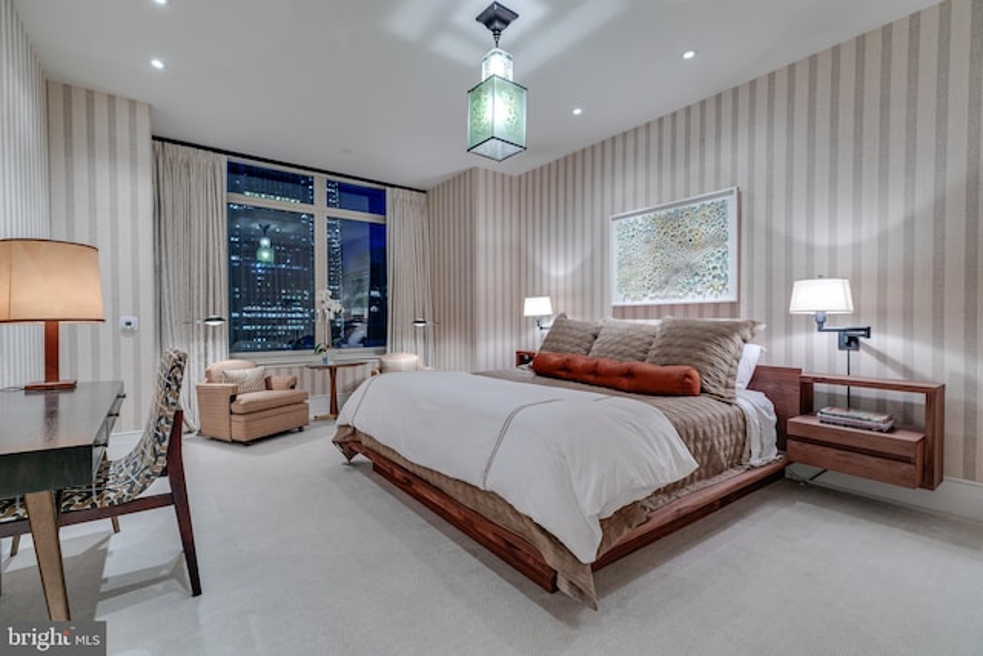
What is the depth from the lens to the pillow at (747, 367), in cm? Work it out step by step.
Opposite edges: (755, 344), (739, 390)
True span across the view ≈ 35.7 cm
Apparent span = √((755 - 739)² + (390 - 344)²) = 49 px
Focal length ≈ 430 px
Depth = focal length · true span / apparent span = 430 · 35.7 / 49 = 313.3 cm
